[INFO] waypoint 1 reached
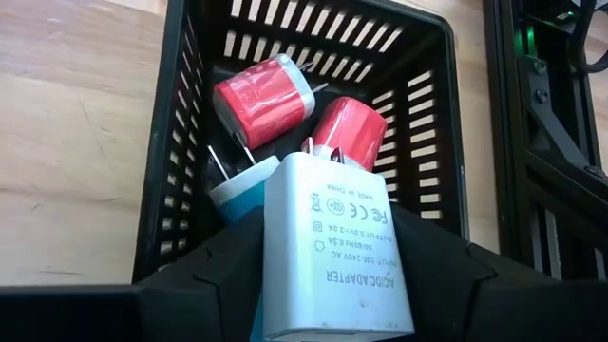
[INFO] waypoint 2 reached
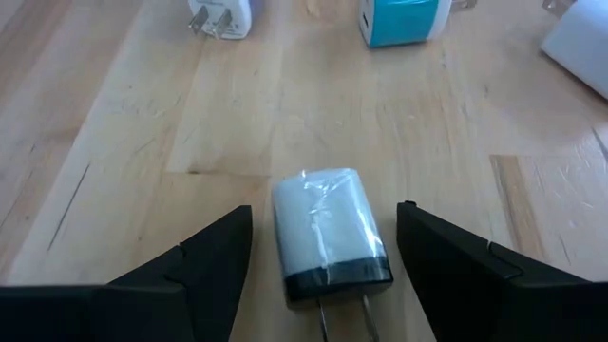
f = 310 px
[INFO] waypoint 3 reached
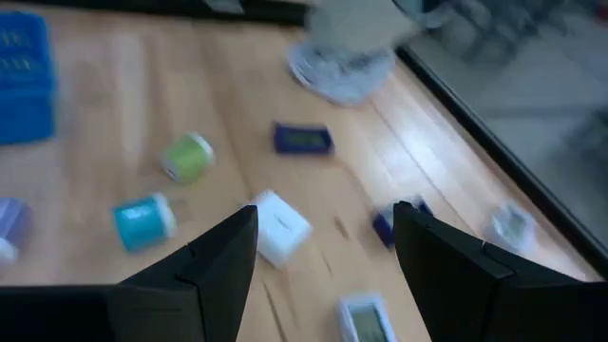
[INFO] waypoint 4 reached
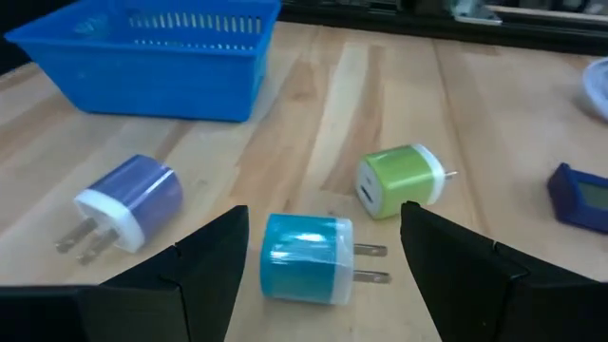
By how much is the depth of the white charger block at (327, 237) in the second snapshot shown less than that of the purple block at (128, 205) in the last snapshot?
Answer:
1.8 inches
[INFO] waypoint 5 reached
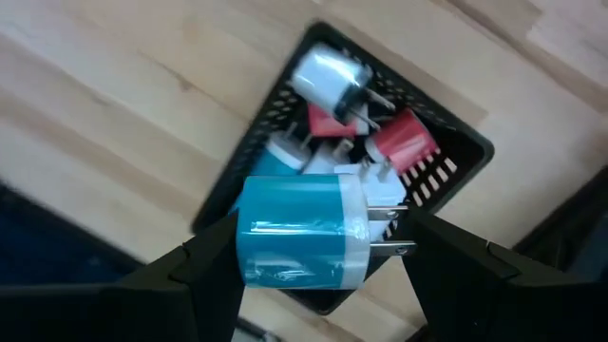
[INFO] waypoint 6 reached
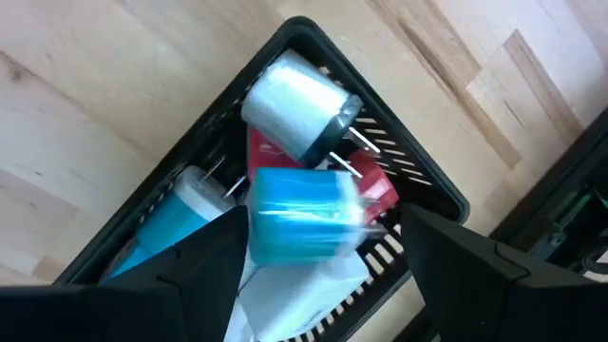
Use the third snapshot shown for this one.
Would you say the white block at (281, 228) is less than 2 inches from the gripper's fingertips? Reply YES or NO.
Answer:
NO
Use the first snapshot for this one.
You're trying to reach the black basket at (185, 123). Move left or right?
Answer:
left
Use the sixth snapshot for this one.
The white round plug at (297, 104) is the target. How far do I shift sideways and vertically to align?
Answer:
0.5 inches to the left and 1.6 inches up
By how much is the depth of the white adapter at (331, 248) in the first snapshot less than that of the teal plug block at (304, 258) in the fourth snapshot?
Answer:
1.2 inches
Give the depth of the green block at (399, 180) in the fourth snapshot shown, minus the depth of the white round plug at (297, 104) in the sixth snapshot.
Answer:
1.7 inches
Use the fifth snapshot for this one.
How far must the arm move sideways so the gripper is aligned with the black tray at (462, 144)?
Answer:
3.0 inches to the right
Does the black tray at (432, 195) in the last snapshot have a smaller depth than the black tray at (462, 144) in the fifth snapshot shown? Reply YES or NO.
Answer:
YES
